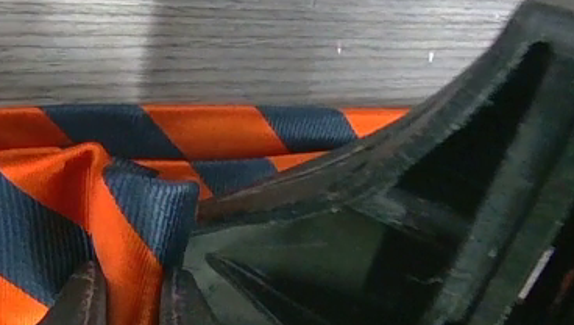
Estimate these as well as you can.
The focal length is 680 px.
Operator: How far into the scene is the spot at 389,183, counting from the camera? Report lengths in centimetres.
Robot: Approximately 11.2 cm
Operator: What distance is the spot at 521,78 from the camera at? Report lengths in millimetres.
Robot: Approximately 98 mm
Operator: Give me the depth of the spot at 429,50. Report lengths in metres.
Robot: Approximately 0.220 m
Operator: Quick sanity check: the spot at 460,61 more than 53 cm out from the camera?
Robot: No
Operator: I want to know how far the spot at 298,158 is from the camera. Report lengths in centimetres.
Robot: Approximately 19.2 cm
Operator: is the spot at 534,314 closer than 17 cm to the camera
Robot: Yes
